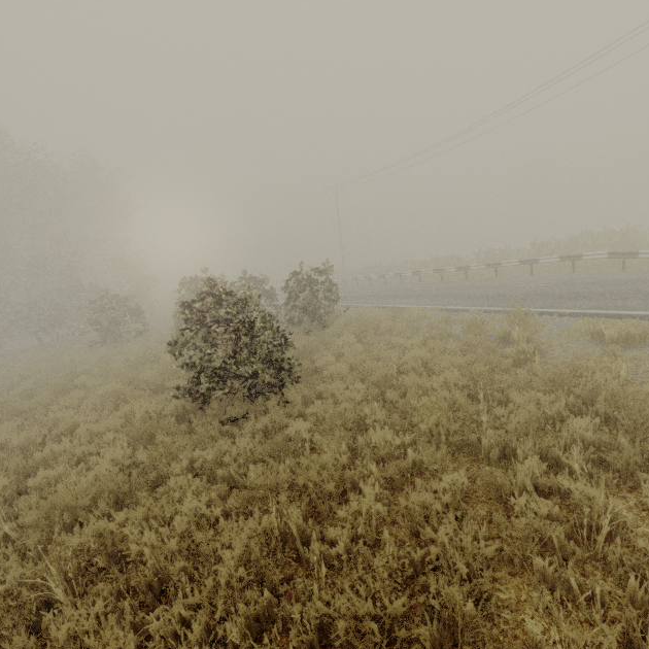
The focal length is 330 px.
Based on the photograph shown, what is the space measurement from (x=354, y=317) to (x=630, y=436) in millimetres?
12144

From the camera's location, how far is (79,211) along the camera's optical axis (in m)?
33.9

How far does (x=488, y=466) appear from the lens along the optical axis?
4368 mm

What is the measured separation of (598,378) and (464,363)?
256cm

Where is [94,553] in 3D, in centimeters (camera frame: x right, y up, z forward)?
(-248, -248, 358)

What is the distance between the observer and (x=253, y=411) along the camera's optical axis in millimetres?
6588

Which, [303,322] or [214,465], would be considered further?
[303,322]

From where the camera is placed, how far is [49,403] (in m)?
9.69

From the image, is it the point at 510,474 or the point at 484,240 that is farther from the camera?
the point at 484,240

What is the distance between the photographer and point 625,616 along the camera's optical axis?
7.45ft

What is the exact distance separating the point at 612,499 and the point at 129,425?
7861 mm

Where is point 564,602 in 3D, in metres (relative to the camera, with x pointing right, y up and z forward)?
(1.94, -2.24, 2.66)

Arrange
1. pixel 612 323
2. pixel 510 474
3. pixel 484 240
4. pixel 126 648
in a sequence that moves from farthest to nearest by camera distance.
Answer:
pixel 484 240 > pixel 612 323 > pixel 510 474 > pixel 126 648

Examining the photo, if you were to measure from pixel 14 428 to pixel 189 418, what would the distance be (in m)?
4.29

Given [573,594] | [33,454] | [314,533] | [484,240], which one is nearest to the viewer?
[573,594]

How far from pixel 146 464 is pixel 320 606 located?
13.1 feet

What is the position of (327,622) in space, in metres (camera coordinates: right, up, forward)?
(0.02, -2.35, 2.60)

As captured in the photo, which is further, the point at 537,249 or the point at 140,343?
the point at 537,249

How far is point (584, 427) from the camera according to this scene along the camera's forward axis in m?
4.19

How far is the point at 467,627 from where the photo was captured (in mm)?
2492

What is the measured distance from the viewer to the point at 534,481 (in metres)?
3.71
